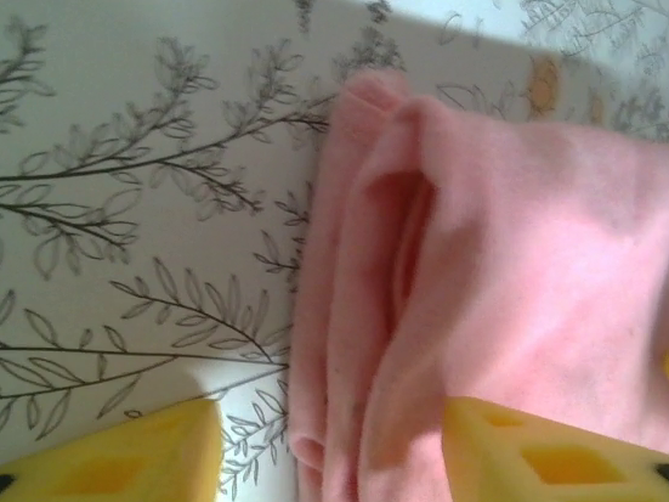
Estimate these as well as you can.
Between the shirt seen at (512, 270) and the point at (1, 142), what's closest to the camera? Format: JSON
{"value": "point at (1, 142)"}
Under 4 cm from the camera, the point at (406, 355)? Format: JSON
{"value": false}
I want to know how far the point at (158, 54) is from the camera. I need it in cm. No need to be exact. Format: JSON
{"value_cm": 8}
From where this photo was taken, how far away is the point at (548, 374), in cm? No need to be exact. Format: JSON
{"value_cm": 11}
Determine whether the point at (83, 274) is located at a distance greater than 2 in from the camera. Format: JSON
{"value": true}
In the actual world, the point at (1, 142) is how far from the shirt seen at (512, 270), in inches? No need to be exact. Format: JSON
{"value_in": 3}
